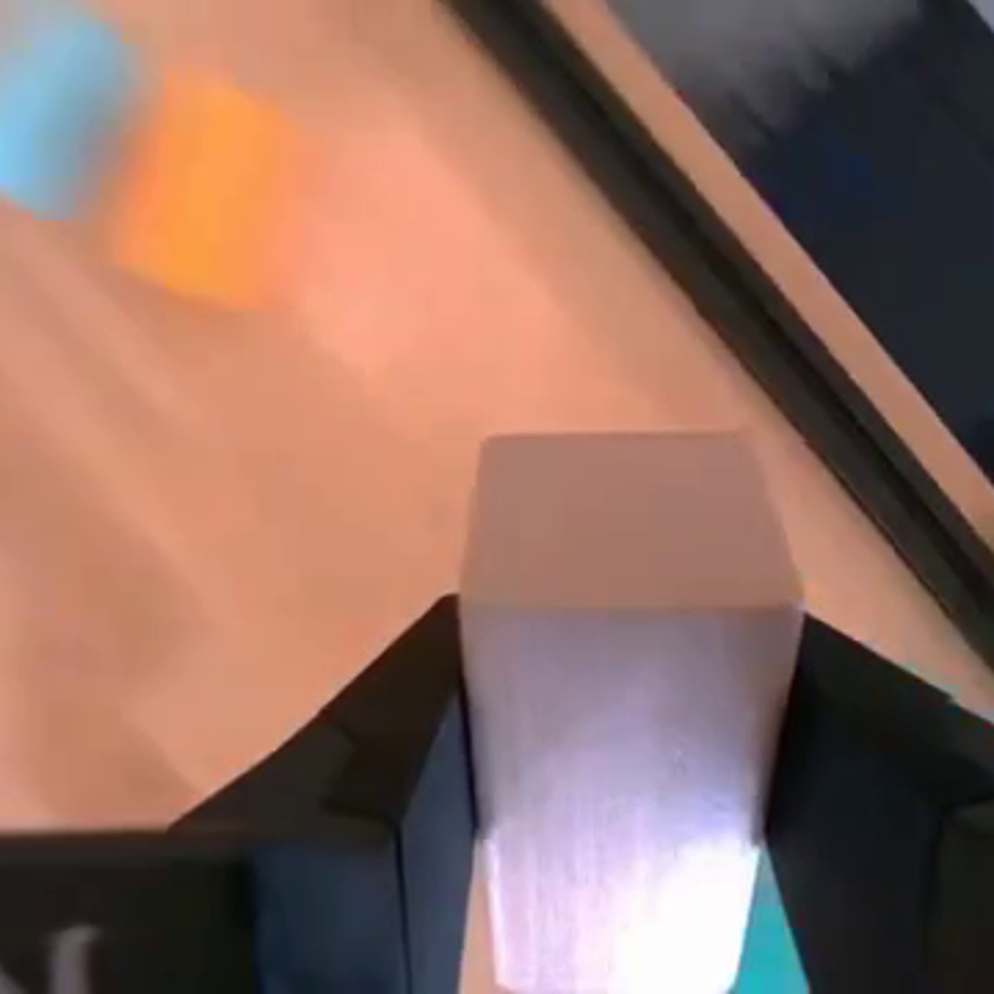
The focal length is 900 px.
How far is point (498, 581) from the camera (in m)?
0.081
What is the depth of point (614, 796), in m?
0.090
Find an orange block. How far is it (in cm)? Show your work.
Position in the image: (208, 161)
Opposite edges: (181, 291), (232, 87)
Span in pixels = sqrt((232 - 181)**2 + (291 - 87)**2) = 210 px
Actual span ~ 7.0 cm
Distance = focal length * actual span / span in pixels = 900 * 7.0 / 210 = 30.0 cm
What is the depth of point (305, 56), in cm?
29.1
